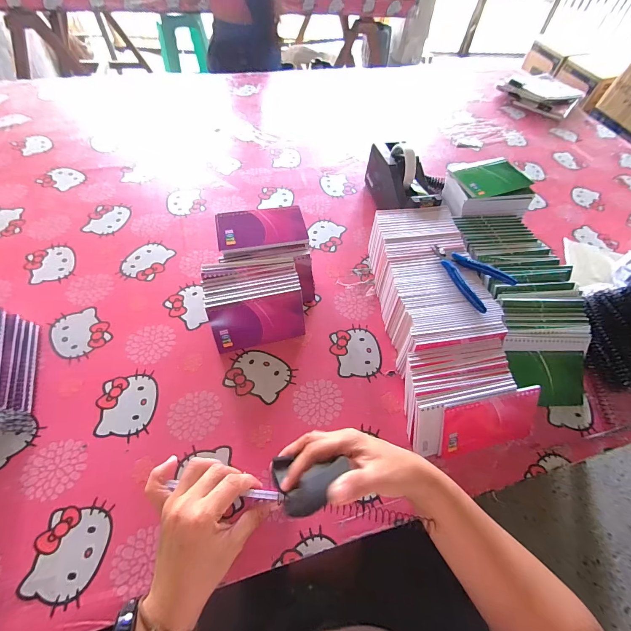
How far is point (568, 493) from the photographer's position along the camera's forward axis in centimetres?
113.2

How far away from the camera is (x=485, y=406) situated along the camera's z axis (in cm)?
37.7

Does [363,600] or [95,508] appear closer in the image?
[95,508]

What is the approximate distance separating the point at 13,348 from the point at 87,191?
37.3cm

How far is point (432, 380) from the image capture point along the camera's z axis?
374mm

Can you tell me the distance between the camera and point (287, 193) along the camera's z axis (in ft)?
2.129

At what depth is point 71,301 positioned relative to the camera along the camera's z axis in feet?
1.561

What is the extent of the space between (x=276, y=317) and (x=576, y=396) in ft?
1.458

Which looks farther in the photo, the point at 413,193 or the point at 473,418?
the point at 413,193

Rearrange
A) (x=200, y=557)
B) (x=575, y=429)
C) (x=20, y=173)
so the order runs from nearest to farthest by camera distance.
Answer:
(x=200, y=557) → (x=575, y=429) → (x=20, y=173)

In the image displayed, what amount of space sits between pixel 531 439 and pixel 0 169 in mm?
1077

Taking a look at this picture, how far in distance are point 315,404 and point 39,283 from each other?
47.7cm

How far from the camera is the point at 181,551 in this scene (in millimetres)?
246

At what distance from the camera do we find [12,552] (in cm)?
31.7

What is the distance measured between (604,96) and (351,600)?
231.0 cm

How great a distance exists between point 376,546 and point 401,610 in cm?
7.6

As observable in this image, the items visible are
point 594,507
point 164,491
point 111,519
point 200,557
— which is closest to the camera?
point 200,557

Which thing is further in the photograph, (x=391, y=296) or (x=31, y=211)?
(x=31, y=211)

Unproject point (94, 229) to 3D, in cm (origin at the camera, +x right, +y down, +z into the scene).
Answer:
(-40.1, -15.6, 55.8)

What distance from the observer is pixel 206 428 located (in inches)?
15.55

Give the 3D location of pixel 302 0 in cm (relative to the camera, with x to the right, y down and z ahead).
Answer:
(-6.1, -149.9, 146.4)

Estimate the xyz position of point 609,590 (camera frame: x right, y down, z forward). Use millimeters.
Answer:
(956, 896, 1000)

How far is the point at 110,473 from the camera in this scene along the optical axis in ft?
1.181
